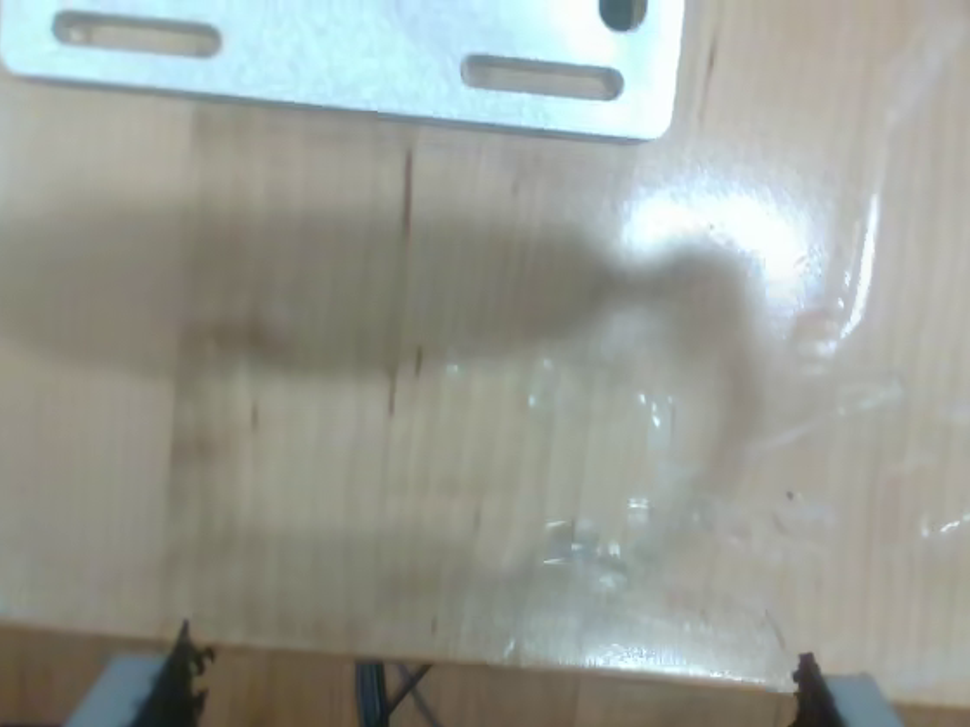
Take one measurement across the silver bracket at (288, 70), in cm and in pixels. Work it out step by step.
Actual span ≈ 13.0 cm
Endpoints: (6, 70), (678, 70)
Span in pixels = 678 − 6 = 672 px
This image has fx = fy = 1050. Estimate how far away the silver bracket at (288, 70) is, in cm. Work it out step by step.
Distance from the camera = focal length × actual span ÷ span in pixels = 1050 × 13.0 ÷ 672 = 20.3 cm
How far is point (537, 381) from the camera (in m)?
0.22
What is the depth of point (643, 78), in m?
0.21
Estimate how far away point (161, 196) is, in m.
0.21
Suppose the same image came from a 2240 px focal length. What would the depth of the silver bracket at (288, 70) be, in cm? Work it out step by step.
Distance from the camera = focal length × actual span ÷ span in pixels = 2240 × 13.0 ÷ 672 = 43.3 cm
